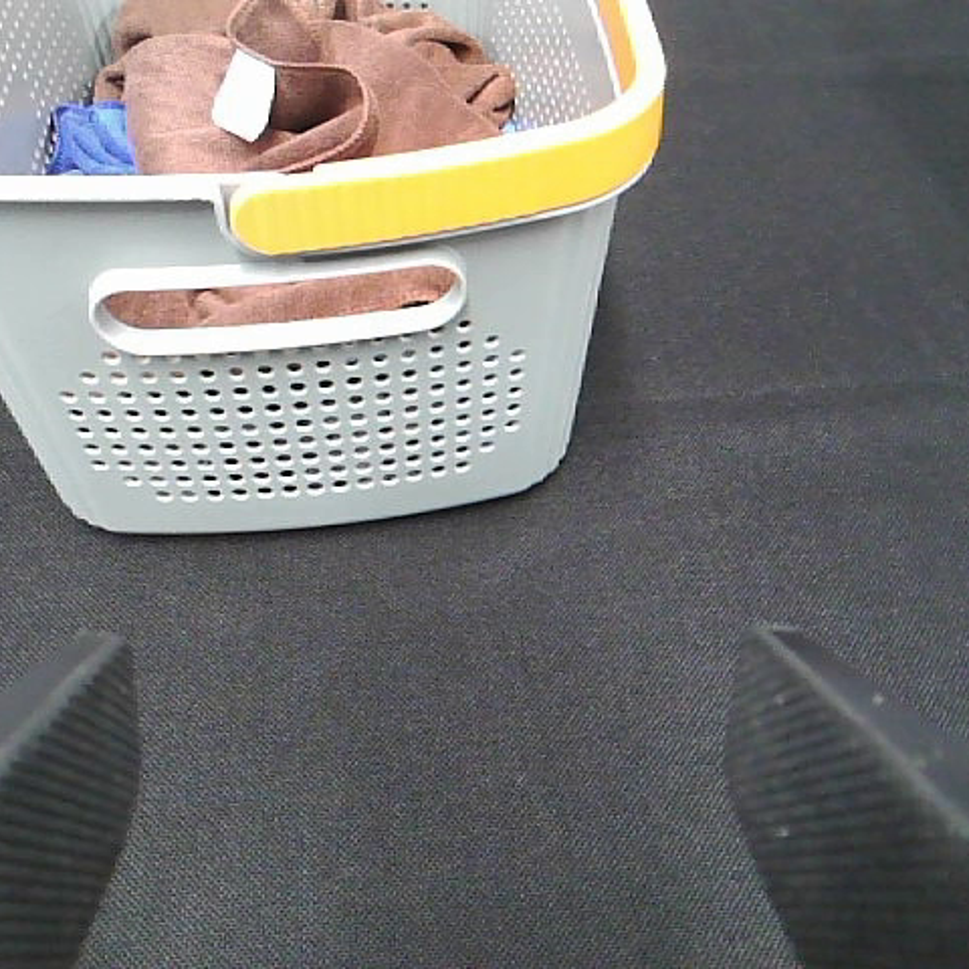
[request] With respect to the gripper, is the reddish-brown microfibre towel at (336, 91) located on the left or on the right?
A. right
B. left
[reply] B
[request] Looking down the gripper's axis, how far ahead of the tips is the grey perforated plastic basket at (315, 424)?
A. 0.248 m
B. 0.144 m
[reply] A
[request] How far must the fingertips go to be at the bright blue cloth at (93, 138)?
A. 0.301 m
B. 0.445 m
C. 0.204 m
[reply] B
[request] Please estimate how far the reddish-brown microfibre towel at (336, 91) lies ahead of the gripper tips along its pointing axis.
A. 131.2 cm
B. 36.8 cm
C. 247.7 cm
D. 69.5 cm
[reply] B
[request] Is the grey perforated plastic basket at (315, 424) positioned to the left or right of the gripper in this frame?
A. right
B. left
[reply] B
